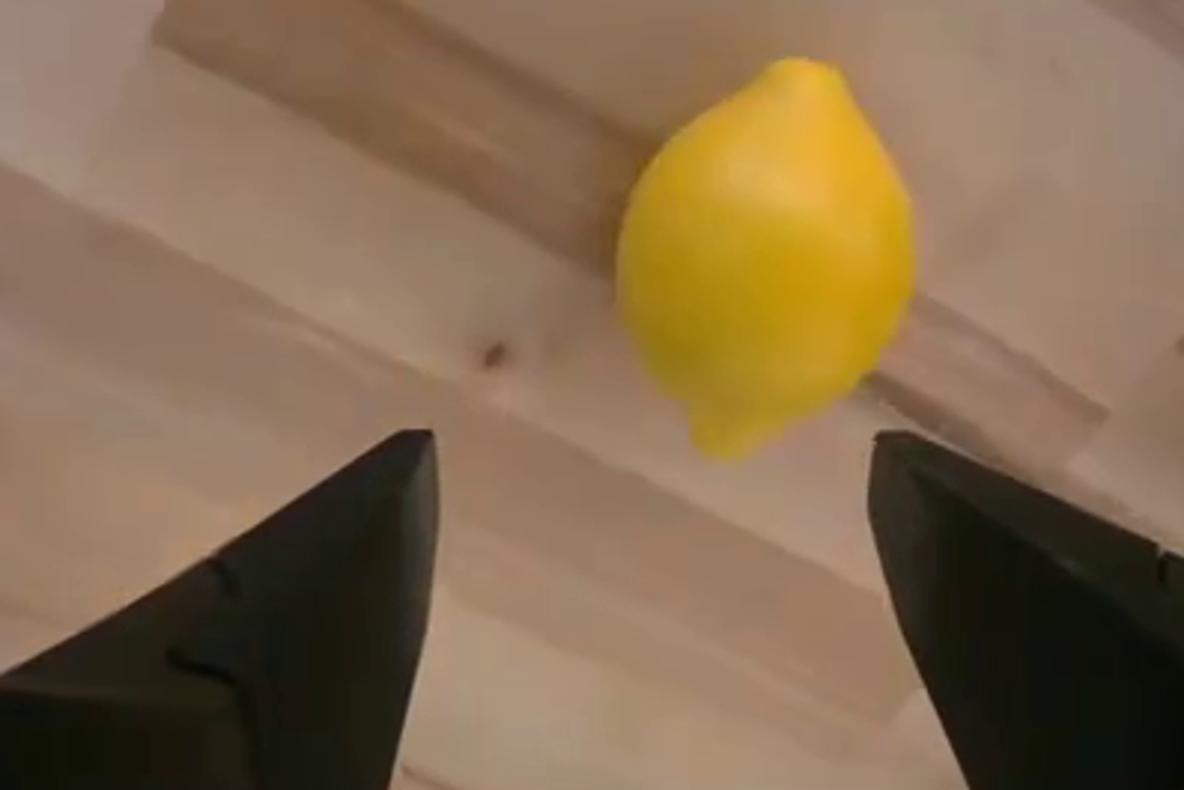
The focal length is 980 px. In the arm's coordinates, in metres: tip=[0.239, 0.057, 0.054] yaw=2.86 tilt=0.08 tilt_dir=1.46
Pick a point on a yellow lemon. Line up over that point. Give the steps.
Yellow lemon: pixel (767, 207)
Going straight down, the gripper lands at: (665, 339)
Gap right in the image: about 0.013 m
Gap up in the image: about 0.020 m
Image right, in the arm's axes = (cos(yaw), sin(yaw)) = (cos(2.86), sin(2.86)) = (-0.961, 0.278)
Image up, in the arm's axes = (-sin(yaw), cos(yaw)) = (-0.278, -0.961)
Move = gap right * image right + gap up * image up = 0.013 * (-0.961, 0.278) + 0.020 * (-0.278, -0.961) = (-0.018, -0.016) m
Target = tip + move = (0.239, 0.057) + (-0.018, -0.016) = (0.221, 0.041) m
Distance to move = sqrt((-0.018)^2 + (-0.016)^2) = 0.024 m
Lined up before moving (within 0.02 m)? 0.024 >= 0.02, so no
